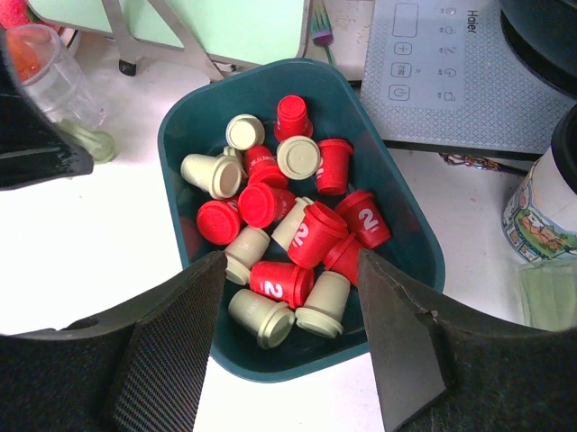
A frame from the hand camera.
What's the depth of the point at [259, 105] in this frame? Give it in m. A rough figure will do.
Answer:
around 0.33 m
Please report the distance between the lens and the point at [46, 207]. Give it in m. A rough figure will do.
Answer:
around 0.35 m
What distance is the point at [209, 378] from the camera at? Give it in m. A rough figure will do.
Answer:
around 0.27 m
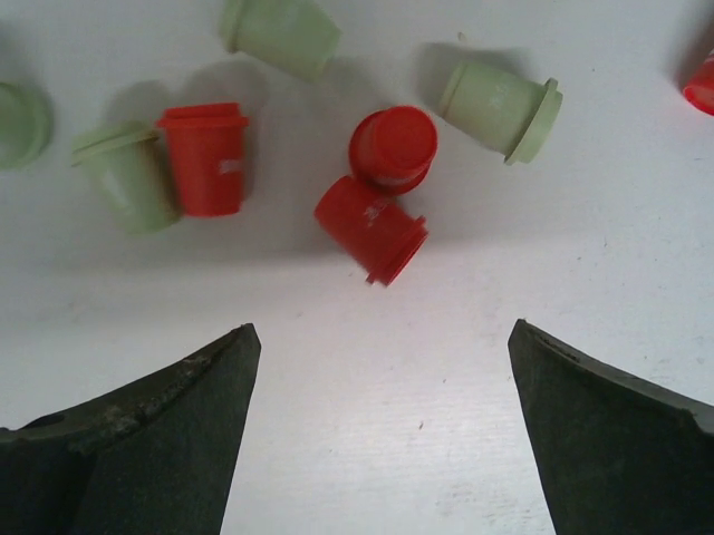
What's the depth of the point at [483, 379] in this frame? Give it in m. A rough figure will do.
Answer:
around 0.21 m
Please report the distance between the lens and the point at [204, 148]. Give it in m. A rough figure will do.
Answer:
around 0.17 m
What distance is the point at [491, 440] from the camera at? Give it in m. A rough figure will do.
Answer:
around 0.22 m
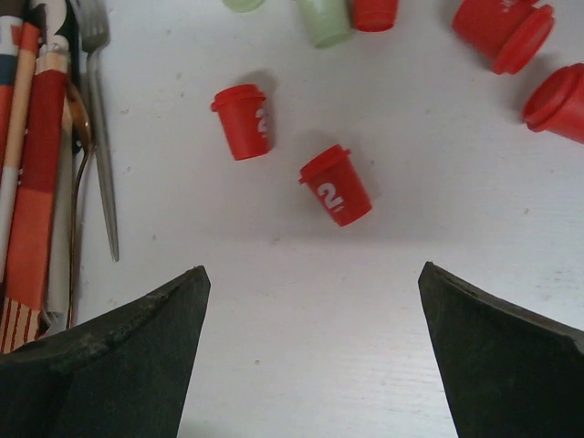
What's the depth of the point at [283, 397] in this frame? Give it in m. A rough figure will do.
Answer:
around 0.25 m
Please report the distance between the lens and the point at [516, 243]. Give it in m. A rough figure will do.
Answer:
around 0.21 m
What distance is the point at [507, 265] from the camera at? Give it in m. A rough figure will do.
Answer:
around 0.21 m
